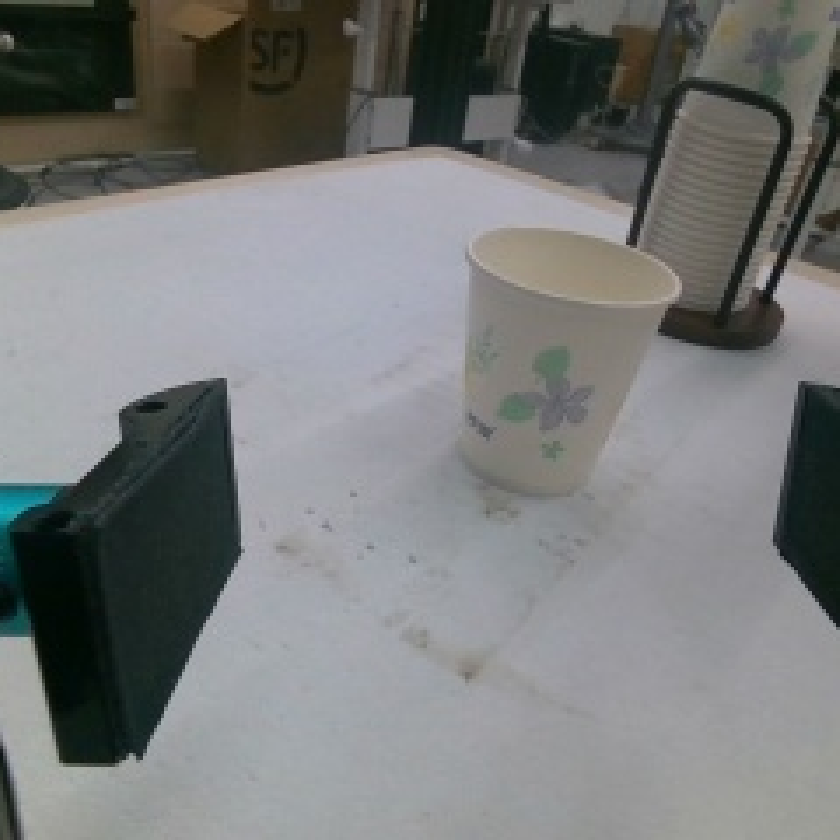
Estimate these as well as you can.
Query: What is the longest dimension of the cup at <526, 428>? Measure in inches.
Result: 3.8 in end to end.
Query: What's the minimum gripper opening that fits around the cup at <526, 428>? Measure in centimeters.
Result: Close to 5.8 cm.
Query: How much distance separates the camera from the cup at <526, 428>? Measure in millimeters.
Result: 265 mm.
